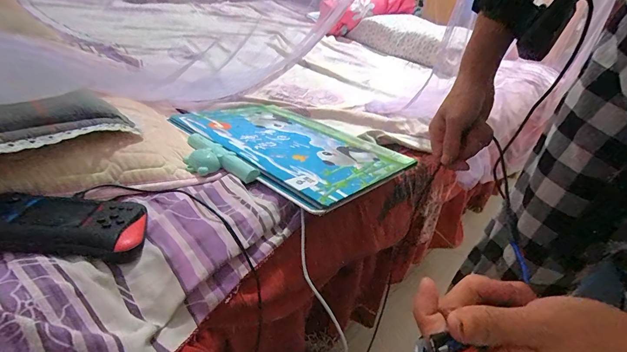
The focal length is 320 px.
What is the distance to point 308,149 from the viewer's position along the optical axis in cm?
53.3

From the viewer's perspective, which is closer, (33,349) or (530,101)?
(33,349)

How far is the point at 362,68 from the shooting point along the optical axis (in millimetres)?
1208

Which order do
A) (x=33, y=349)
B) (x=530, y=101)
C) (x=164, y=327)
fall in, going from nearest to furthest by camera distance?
(x=33, y=349), (x=164, y=327), (x=530, y=101)

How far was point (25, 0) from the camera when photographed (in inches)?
51.35

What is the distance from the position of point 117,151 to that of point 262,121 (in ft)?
0.977

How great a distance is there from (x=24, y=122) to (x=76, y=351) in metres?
0.225

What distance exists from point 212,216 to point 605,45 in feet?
1.708

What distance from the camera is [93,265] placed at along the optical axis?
0.278 meters

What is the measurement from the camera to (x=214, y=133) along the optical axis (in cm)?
53.1

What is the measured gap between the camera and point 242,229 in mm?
367

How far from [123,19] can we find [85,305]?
146.0 cm

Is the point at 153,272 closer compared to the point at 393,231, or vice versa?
the point at 153,272

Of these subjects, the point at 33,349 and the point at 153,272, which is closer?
the point at 33,349

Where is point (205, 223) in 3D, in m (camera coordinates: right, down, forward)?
(-0.121, 0.054, 0.357)

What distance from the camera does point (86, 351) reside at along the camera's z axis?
0.232 metres

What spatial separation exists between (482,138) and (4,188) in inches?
20.84

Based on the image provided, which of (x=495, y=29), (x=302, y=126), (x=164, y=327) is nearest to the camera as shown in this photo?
(x=164, y=327)

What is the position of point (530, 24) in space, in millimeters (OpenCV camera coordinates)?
(253, -177, 373)

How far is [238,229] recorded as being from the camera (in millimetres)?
364

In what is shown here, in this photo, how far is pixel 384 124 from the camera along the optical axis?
68.9 centimetres

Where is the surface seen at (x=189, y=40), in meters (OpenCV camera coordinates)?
(-0.436, -0.474, 1.118)

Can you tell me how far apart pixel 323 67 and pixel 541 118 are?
0.850 meters
